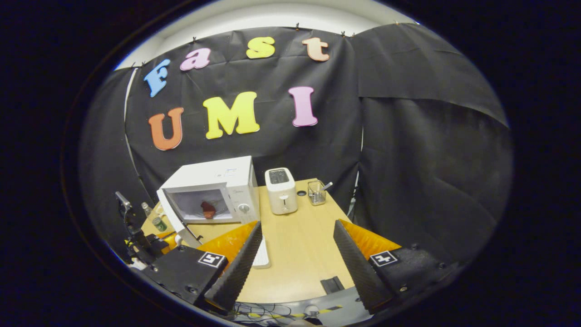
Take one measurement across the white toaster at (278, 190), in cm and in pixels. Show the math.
True span ≈ 12.3 cm
Edges: (267, 193), (295, 188)
Span in the image = √((295 − 267)² + (193 − 188)²) = 28 px
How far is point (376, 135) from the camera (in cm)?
84.3
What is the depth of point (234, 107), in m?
0.823
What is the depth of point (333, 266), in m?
0.363
